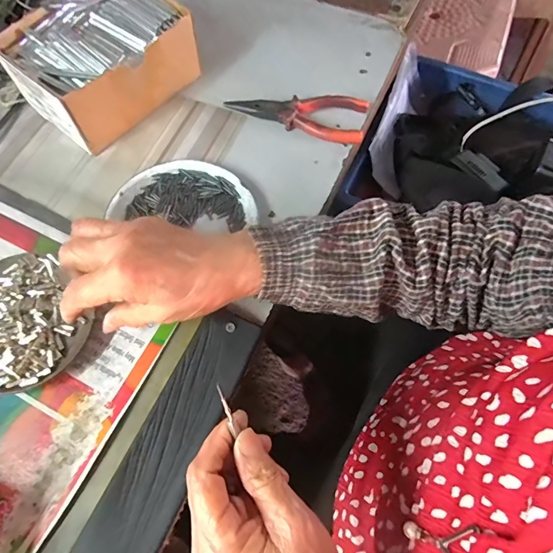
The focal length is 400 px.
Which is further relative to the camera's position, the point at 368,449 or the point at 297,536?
the point at 368,449

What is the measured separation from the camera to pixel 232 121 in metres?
0.428

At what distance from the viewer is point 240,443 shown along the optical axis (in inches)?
8.95

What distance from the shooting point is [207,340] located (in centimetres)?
31.3

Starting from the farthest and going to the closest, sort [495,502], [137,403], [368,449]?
[368,449] → [137,403] → [495,502]

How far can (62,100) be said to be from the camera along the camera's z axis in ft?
1.122

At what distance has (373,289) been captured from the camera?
0.288m

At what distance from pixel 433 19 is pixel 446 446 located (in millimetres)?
840

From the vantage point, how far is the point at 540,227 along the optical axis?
27.8 cm

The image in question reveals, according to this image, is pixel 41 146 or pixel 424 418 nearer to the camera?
pixel 424 418

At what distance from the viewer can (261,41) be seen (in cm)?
47.5

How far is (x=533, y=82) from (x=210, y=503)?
680 millimetres

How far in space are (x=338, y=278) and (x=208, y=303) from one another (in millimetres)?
94

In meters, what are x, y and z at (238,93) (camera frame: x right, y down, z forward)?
(-0.045, -0.210, 0.458)

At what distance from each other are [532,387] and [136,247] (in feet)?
0.843

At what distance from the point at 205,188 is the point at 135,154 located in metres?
0.091

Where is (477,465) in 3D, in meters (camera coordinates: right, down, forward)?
(0.125, 0.118, 0.250)

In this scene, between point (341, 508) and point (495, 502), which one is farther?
point (341, 508)

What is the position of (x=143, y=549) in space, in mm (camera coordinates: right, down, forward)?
(-88, 179, 253)

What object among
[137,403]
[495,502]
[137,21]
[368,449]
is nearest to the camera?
[495,502]

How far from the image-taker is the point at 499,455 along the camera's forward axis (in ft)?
0.783

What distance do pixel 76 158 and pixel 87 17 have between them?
14.1 centimetres

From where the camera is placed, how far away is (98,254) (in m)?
0.256
